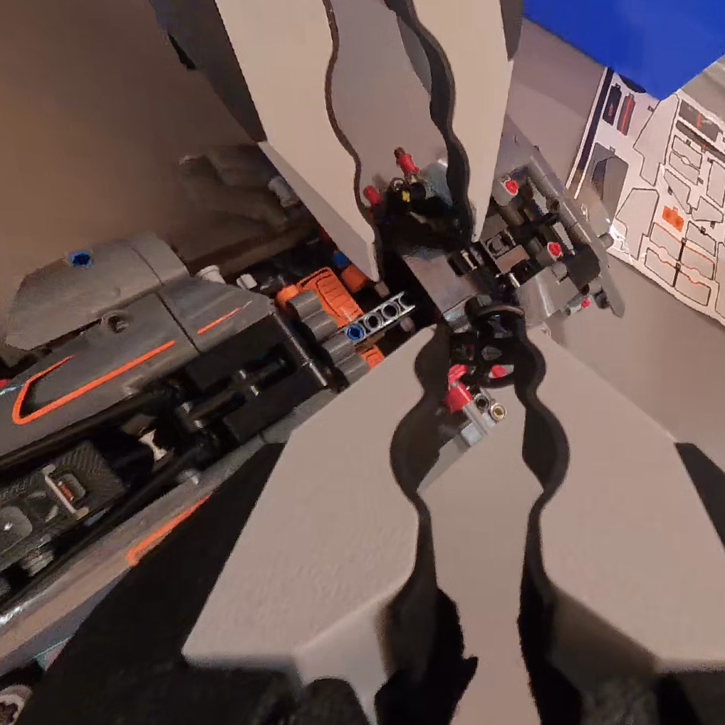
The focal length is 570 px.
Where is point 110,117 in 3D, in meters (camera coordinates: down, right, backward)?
(-0.090, -0.089, -0.242)

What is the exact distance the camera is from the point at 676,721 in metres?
0.05

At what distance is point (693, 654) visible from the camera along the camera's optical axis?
5.6 cm

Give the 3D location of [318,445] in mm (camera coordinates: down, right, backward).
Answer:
(14, -6, -96)

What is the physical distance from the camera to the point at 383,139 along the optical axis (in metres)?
0.27

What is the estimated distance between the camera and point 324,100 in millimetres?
165

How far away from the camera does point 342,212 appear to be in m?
0.19

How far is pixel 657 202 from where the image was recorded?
30.7 centimetres

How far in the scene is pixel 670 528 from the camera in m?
0.07

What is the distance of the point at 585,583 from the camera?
66 mm

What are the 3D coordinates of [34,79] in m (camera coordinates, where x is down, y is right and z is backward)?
(-0.100, -0.112, -0.239)

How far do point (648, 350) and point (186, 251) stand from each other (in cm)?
22.0

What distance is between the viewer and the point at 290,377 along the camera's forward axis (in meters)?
0.16
